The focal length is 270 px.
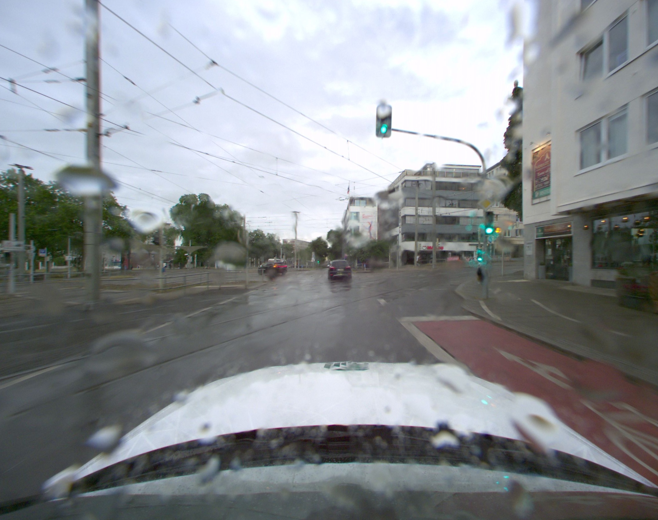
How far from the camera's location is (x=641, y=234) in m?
12.0

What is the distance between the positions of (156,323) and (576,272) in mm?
16194

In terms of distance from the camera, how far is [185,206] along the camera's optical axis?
81.0 meters

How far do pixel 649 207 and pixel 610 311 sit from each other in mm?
5207

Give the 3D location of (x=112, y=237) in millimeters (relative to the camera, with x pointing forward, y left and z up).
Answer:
(42913, 32603, 3394)

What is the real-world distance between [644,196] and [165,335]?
47.6 feet

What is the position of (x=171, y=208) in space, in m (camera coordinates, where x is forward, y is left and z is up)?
(80.47, 44.94, 14.45)

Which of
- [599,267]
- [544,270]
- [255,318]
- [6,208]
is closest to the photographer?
[255,318]

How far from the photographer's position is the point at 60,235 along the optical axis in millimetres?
38098

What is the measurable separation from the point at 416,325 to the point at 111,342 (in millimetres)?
6365

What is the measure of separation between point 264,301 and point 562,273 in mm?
15760

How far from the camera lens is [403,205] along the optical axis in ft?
161

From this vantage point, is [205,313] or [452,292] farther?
[452,292]

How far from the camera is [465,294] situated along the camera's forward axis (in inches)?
421

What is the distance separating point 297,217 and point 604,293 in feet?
162

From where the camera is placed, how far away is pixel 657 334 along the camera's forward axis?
4.87 meters

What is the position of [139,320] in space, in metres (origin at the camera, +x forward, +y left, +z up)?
(7.47, 4.98, -1.59)

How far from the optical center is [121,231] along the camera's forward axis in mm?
42956

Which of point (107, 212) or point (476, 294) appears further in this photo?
point (107, 212)

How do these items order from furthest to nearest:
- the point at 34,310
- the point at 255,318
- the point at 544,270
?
the point at 544,270, the point at 34,310, the point at 255,318

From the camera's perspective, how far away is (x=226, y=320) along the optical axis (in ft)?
23.6

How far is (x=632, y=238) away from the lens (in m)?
14.3

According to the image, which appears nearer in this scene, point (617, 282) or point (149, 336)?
point (149, 336)
